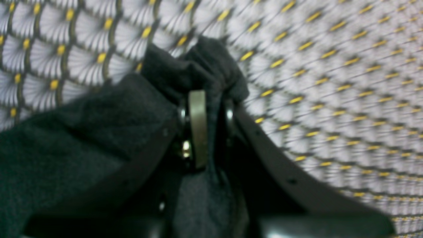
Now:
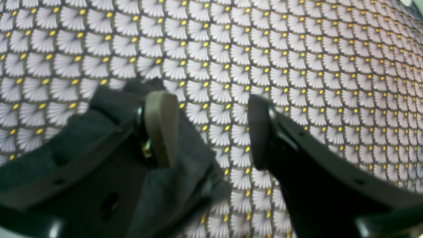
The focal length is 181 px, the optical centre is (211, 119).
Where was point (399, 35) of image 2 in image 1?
out of view
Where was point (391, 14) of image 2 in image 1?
out of view
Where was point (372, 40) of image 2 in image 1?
out of view
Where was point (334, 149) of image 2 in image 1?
[393, 178]
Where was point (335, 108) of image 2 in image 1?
[407, 130]
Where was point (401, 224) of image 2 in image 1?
on the gripper
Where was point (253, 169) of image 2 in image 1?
hidden
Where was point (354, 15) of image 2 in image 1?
out of view
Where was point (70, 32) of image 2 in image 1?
out of view
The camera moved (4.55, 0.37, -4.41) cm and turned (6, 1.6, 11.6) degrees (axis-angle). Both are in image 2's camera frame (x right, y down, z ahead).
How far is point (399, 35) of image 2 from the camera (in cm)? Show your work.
Match in image 1: out of view, so can't triangulate
Estimated depth ≈ 29.8 cm
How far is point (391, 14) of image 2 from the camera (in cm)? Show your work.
Match in image 1: out of view, so can't triangulate
Estimated depth ≈ 29.9 cm
